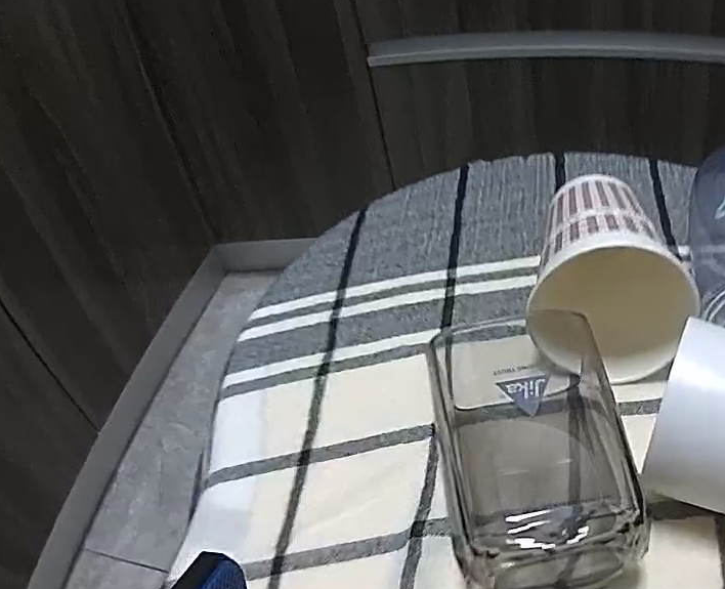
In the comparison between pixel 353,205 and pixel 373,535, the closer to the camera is pixel 373,535.
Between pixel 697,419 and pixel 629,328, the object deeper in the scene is pixel 629,328.
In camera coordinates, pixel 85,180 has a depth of 888 mm.
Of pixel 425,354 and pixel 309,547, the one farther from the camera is pixel 425,354.
